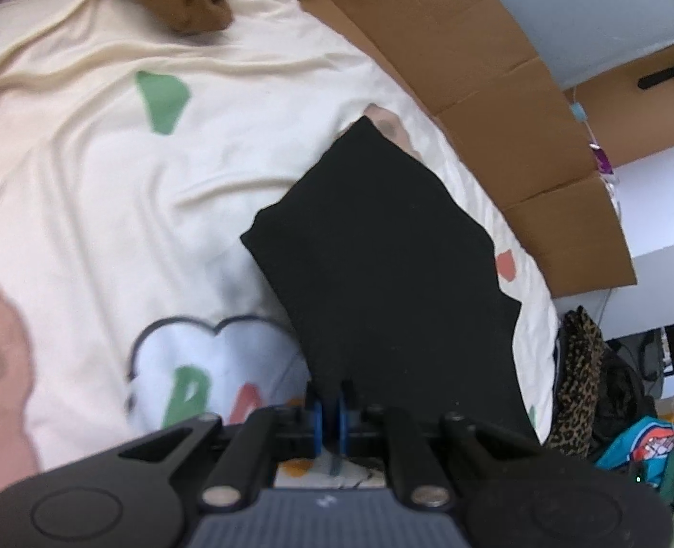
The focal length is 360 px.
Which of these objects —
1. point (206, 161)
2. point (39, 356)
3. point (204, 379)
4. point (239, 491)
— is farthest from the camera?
point (206, 161)

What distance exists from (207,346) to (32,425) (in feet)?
0.32

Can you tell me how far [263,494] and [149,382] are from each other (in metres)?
0.11

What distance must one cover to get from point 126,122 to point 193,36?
114 mm

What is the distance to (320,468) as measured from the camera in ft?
0.59

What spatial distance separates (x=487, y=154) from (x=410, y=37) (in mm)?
221

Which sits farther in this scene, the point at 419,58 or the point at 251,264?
the point at 419,58

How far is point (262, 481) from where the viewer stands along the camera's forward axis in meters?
0.07

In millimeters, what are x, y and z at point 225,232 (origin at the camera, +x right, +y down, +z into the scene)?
(-64, -24, 197)

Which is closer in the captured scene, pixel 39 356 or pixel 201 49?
pixel 39 356

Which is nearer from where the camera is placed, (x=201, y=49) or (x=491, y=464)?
(x=491, y=464)

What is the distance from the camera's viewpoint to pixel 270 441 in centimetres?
8.7

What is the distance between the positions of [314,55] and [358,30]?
227mm

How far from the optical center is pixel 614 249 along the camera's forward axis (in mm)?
479

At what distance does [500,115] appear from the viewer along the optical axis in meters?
0.47

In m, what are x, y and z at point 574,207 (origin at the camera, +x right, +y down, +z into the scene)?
(0.389, -0.119, 0.486)

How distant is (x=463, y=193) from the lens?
1.451 ft

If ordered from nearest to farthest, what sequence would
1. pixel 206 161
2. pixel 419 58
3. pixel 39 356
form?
pixel 39 356 → pixel 206 161 → pixel 419 58

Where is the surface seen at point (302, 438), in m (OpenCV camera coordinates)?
(-0.010, 0.049, 0.097)

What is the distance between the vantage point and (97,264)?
0.470 ft

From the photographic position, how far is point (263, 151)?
0.24 metres

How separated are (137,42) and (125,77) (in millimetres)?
38

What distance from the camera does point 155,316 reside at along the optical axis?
15.5 centimetres
